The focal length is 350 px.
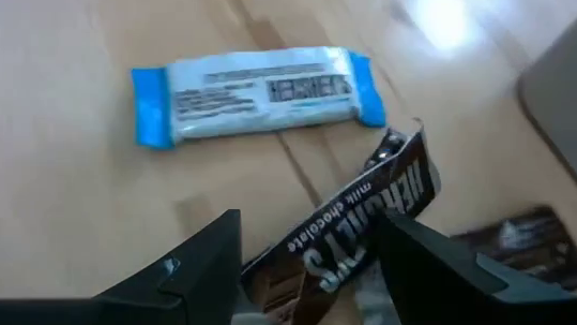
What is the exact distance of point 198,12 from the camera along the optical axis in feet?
0.50

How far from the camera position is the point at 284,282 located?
0.10 m

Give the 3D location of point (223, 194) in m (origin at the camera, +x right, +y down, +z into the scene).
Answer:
(-0.022, 0.011, 0.119)

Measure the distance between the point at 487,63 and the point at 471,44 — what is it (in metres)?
0.01

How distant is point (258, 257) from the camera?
9.8 centimetres

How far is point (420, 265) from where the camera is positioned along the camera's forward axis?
0.261 ft

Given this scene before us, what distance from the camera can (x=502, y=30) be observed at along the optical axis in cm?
17.5

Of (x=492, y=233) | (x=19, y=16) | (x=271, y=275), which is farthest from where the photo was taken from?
(x=19, y=16)

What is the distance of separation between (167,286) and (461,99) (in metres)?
0.14

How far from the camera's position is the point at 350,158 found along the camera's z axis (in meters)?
0.13

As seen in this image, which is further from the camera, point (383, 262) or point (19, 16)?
point (19, 16)

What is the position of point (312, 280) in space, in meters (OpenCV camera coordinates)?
(0.007, 0.033, 0.097)

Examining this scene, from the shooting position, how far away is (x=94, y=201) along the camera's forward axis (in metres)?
0.11

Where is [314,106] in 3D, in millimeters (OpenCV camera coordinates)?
(9, -20, 127)

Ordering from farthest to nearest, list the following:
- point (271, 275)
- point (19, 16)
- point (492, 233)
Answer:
point (19, 16), point (492, 233), point (271, 275)

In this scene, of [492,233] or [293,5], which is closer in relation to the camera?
[492,233]

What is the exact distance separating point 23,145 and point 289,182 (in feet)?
0.30

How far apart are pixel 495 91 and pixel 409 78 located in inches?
1.59

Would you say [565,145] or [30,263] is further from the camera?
[565,145]

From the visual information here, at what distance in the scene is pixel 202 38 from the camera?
0.15m

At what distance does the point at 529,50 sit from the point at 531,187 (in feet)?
0.25

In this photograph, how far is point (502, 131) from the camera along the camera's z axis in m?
0.15

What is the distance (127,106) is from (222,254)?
0.08 metres
